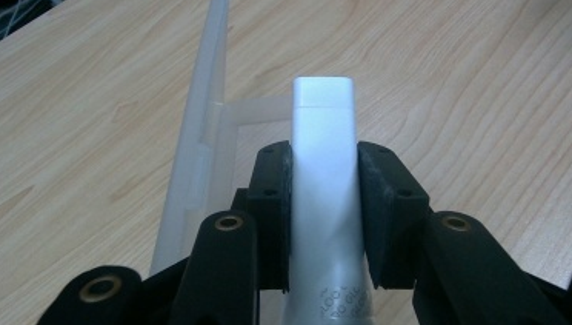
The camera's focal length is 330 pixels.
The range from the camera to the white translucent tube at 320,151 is 3.9 in.
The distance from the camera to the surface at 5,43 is 12.0 in.
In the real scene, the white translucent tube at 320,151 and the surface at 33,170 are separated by 8.5 in, point to point.
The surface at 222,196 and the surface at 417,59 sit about 5.6 in from each other.
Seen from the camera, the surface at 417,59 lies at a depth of 7.9 in.
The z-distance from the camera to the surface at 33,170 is 8.7 in.
